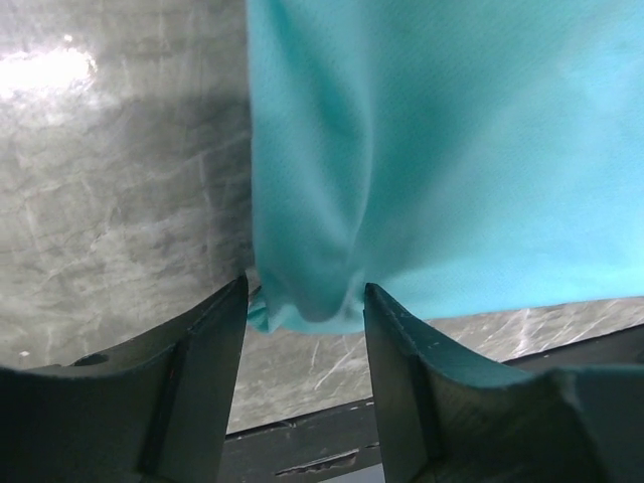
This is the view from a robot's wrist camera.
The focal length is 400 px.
- farther one between the surface at (101, 187) and the surface at (569, 313): The surface at (569, 313)
- the surface at (292, 436) distance from viewpoint: 25.8 cm
- sensor-to-surface at (82, 209) distance: 11.4 cm
- far object the surface at (231, 88) vs the surface at (299, 192): The surface at (299, 192)
- viewer distance to the surface at (344, 84): 10.5 cm
